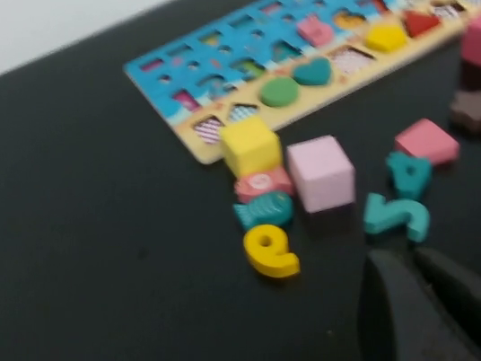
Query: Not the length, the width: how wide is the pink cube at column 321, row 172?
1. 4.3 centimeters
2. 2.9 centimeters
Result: 1. 4.3 centimeters
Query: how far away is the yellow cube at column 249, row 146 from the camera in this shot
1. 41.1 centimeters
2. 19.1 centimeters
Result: 1. 41.1 centimeters
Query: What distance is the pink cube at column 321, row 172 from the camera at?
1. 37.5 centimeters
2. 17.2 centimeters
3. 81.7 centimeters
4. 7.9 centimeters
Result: 1. 37.5 centimeters
